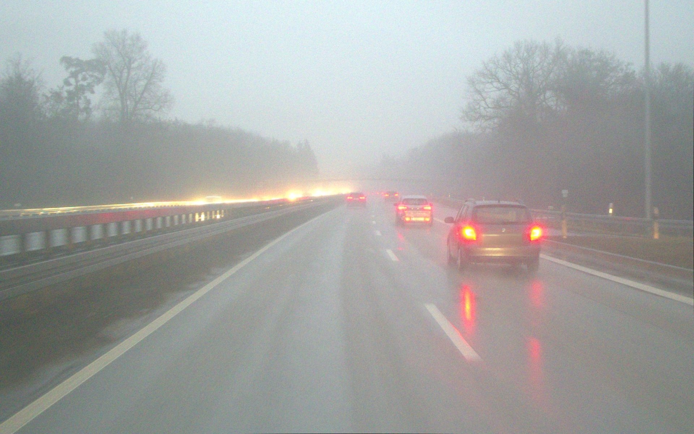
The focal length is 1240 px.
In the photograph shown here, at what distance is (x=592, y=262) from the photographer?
23228 mm

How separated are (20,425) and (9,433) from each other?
1.16 ft

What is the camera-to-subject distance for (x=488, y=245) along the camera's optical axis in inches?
919

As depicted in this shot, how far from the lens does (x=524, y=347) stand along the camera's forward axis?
23.4 metres

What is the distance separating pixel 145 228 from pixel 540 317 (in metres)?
7.57

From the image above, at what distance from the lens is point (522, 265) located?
23.3 metres

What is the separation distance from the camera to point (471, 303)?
23.5 m

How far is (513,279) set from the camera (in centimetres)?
2328

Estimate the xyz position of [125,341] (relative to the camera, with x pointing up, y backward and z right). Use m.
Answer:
(-1.32, -12.77, -2.25)

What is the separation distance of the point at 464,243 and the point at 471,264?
1.42ft

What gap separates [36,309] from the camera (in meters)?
15.1

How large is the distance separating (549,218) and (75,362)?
45.1ft

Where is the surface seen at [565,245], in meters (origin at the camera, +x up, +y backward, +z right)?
(-0.61, -23.31, 4.16)

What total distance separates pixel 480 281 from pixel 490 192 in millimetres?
1697

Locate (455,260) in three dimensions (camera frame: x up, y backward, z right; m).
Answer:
(-0.90, -23.45, 2.10)

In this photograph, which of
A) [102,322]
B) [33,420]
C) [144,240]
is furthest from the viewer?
[144,240]

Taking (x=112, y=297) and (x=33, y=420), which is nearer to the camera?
(x=33, y=420)

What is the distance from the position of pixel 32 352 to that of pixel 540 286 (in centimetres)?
1332

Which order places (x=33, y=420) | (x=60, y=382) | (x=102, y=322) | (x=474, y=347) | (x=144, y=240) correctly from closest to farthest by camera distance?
(x=33, y=420), (x=60, y=382), (x=474, y=347), (x=102, y=322), (x=144, y=240)

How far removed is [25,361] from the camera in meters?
11.0

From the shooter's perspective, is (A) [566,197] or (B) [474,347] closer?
(B) [474,347]

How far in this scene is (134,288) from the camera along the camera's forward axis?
720 inches

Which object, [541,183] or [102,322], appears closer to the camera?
[102,322]
